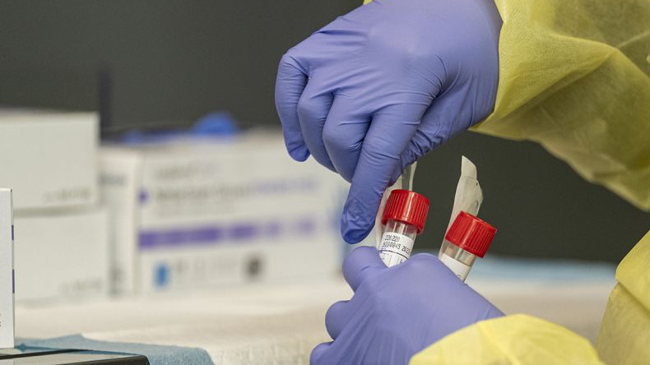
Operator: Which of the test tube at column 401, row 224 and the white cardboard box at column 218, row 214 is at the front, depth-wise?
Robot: the test tube
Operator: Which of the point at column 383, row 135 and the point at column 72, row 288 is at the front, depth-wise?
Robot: the point at column 383, row 135
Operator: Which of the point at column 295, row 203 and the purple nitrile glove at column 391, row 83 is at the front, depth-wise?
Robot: the purple nitrile glove at column 391, row 83
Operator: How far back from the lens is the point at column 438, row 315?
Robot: approximately 0.72 m
